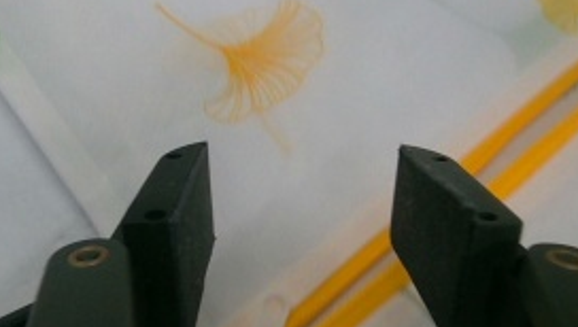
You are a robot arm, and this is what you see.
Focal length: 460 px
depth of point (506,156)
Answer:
16.4 centimetres
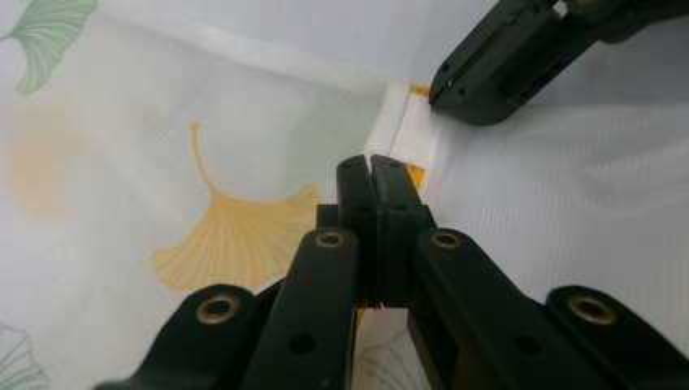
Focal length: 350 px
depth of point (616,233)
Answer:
10.4 centimetres
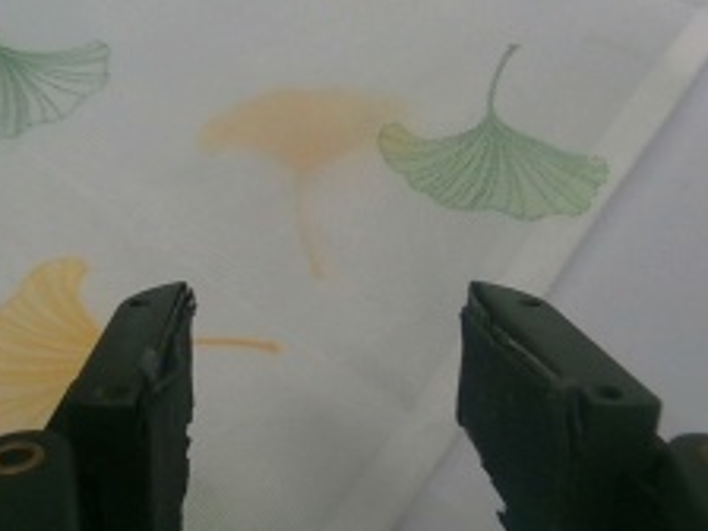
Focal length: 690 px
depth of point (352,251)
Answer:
16.2 centimetres
